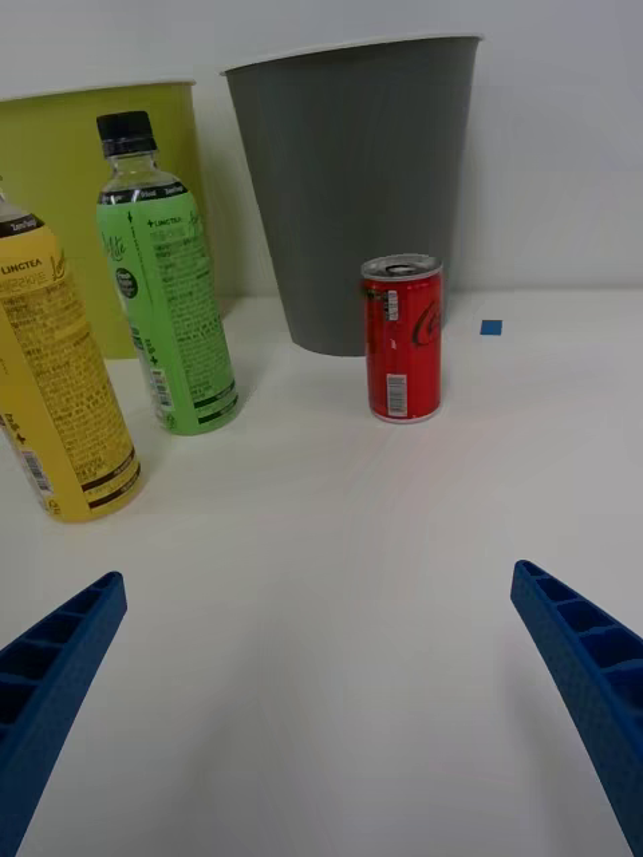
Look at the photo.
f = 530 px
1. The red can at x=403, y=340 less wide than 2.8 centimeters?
nope
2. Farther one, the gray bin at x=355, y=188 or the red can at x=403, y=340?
the gray bin
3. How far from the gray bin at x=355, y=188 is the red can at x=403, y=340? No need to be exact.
14 centimeters
